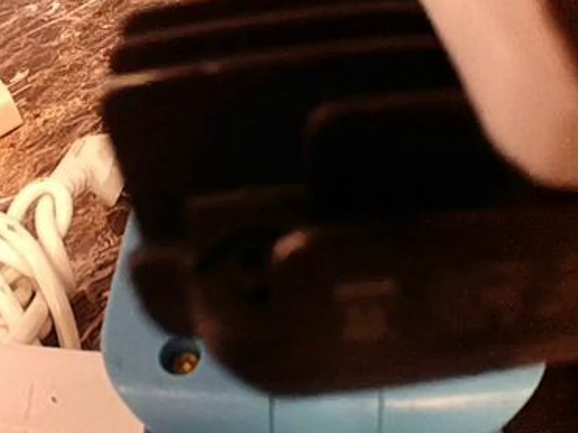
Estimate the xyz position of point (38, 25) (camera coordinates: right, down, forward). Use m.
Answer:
(-0.197, -0.152, 0.372)

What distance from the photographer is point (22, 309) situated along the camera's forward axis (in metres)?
0.17

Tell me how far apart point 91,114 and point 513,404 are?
277mm

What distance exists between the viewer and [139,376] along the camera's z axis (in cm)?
6.7

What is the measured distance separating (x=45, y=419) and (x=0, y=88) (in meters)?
0.24

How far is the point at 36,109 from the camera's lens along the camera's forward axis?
11.60 inches

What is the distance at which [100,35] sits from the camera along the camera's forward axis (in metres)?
0.35

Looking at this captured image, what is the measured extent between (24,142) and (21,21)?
177mm

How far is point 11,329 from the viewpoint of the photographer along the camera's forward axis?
0.15 m

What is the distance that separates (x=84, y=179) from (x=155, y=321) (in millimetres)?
153

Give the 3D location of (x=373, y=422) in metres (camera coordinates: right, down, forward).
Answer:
(0.011, 0.027, 0.065)

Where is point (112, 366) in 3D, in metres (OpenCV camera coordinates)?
(-0.024, 0.020, 0.068)

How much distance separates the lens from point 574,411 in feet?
0.29

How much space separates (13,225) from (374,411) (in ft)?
0.51

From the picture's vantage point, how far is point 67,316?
6.50 inches

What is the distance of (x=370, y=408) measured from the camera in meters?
0.07

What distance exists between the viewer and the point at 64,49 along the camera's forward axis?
342 millimetres
